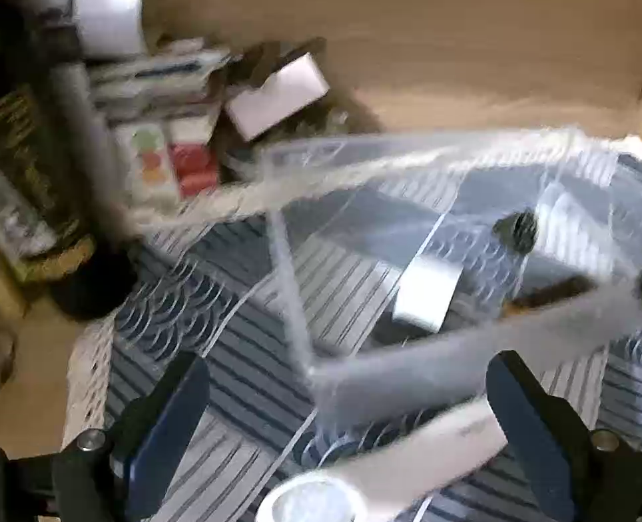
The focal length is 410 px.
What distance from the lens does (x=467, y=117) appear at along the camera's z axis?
394 millimetres

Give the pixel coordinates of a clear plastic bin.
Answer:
(455, 364)

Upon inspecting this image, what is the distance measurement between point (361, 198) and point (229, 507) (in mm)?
238

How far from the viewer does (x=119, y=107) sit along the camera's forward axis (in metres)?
0.216

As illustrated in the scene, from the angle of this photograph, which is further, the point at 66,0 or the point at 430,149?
the point at 430,149

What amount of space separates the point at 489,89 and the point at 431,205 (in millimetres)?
168

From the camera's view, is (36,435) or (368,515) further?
(36,435)

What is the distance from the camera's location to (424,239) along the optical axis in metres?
0.290

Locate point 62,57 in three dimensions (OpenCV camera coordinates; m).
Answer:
(-0.159, -0.120, 0.188)

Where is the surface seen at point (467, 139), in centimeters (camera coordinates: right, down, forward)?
(10.2, -8.5, 26.3)

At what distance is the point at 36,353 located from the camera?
23.1 centimetres

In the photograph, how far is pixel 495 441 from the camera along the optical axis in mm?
168

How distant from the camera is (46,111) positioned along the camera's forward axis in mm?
168

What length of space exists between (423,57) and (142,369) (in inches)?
13.66

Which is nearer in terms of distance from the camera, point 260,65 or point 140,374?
point 140,374

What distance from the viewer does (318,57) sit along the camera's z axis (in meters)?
0.331

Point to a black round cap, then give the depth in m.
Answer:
(515, 229), 0.262 m

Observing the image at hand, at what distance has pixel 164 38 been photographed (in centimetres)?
27.3

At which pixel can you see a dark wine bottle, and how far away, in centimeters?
(8, 123), 14.6 centimeters

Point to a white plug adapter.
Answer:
(425, 293)

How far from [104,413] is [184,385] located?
146 millimetres
